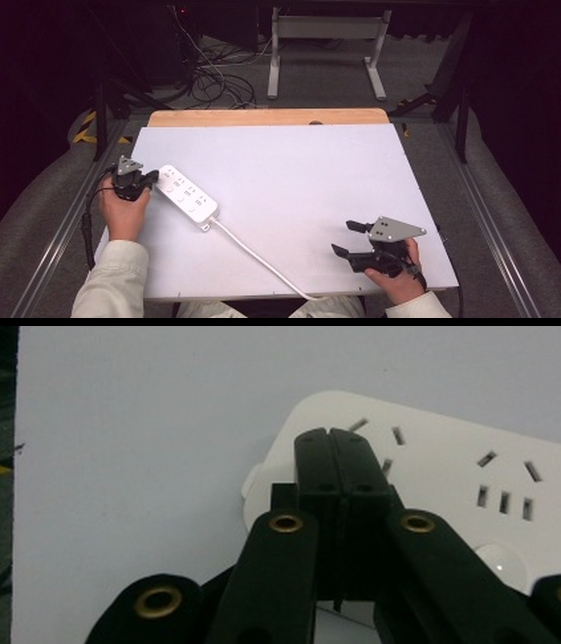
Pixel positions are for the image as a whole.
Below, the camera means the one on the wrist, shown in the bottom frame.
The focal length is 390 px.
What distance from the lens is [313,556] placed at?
6.8 centimetres

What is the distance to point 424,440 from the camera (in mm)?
125

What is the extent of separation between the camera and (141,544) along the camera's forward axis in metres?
0.150

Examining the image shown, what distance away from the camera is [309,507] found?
0.084 meters

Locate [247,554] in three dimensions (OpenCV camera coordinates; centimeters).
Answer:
(-0.6, 1.2, 6.9)

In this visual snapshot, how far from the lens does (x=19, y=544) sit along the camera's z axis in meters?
0.155

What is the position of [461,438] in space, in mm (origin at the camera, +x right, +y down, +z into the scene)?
(59, -15, 125)

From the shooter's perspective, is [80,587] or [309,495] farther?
[80,587]

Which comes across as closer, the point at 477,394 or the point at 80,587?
the point at 80,587

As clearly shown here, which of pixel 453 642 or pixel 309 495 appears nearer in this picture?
pixel 453 642

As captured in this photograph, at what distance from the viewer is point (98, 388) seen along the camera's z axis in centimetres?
20.0

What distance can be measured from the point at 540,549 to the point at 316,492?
6.8cm

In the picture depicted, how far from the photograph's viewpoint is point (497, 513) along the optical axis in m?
0.109

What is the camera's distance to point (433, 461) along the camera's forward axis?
121mm

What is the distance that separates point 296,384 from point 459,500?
0.341 ft

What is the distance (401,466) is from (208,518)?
0.248 feet

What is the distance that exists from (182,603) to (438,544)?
4.6cm

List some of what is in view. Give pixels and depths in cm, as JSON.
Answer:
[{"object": "power strip", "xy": [547, 500], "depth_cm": 11.0}]
